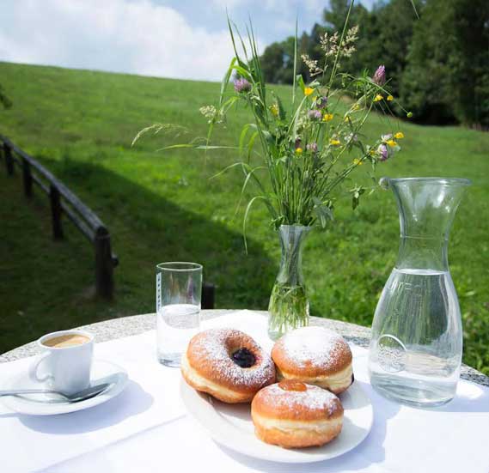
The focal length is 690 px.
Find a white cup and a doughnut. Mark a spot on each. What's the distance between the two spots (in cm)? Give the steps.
White cup: pixel (64, 363), depth ≈ 74.2 cm
Doughnut: pixel (227, 365), depth ≈ 73.6 cm
Offset across the image ≈ 17.5 cm
Depth offset = 74.2 - 73.6 = 0.6 cm
Distance = √(offset across the image² + depth offset²) = √(17.5² + 0.6²) = 17.5 cm
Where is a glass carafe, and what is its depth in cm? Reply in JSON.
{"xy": [418, 300], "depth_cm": 78.4}
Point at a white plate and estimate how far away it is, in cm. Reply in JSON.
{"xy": [249, 445], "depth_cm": 66.4}
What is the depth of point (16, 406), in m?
0.711
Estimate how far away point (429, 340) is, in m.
0.771
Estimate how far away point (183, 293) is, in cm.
88.3
